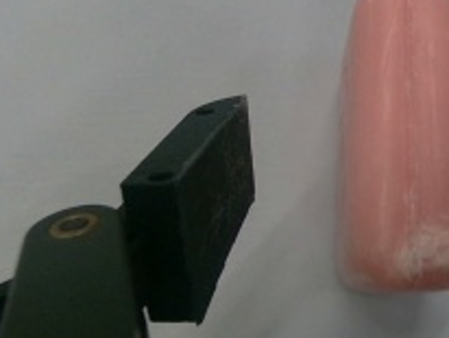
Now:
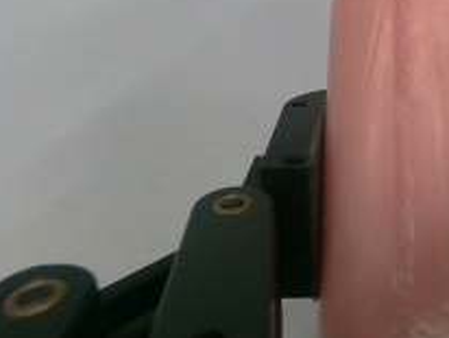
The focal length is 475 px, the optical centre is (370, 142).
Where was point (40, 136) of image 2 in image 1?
out of view
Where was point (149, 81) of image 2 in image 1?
[3, 81]
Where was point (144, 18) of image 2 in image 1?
out of view
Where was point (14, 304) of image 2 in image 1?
on the gripper
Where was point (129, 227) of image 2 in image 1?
out of view
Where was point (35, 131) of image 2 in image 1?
out of view
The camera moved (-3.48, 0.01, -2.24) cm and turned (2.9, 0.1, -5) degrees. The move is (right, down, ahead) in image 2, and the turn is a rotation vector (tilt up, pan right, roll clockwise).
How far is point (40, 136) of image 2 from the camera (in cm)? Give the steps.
Match in image 1: out of view, so can't triangulate
Depth by eye ≈ 16.1 cm
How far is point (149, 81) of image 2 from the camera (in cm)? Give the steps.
Match in image 1: (3, 81)
Lens distortion: too large to triangulate
Depth by eye ≈ 17.4 cm
